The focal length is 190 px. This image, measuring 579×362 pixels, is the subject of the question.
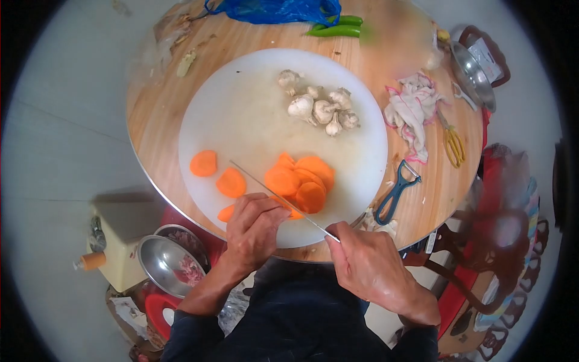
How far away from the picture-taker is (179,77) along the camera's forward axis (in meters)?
0.38

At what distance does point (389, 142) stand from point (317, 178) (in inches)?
8.22

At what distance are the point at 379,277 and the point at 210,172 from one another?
0.32 meters

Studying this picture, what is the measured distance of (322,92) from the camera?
0.33 meters

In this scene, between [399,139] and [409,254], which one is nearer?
[399,139]

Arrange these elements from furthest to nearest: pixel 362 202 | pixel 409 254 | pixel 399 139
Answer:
1. pixel 409 254
2. pixel 399 139
3. pixel 362 202

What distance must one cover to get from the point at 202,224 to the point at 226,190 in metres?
0.10

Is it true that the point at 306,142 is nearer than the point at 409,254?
Yes

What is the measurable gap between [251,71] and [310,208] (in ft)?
1.01

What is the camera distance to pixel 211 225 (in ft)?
1.14

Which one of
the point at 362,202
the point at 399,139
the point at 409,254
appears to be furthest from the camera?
the point at 409,254

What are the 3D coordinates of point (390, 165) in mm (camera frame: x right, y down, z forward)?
(231, -41, 354)

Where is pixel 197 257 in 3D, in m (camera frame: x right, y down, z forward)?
(-0.293, 0.247, 0.552)

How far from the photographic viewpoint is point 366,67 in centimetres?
36.8

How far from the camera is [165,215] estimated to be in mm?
632

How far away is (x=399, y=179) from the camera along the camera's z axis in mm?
341

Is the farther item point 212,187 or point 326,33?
point 326,33

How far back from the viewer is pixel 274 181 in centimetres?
31.3

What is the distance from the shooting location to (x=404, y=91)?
34.4cm

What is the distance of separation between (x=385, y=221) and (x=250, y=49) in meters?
0.52

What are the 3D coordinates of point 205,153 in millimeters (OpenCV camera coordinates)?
(-149, -61, 333)

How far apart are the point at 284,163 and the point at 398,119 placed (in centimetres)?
26.5

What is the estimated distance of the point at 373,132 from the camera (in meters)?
0.33
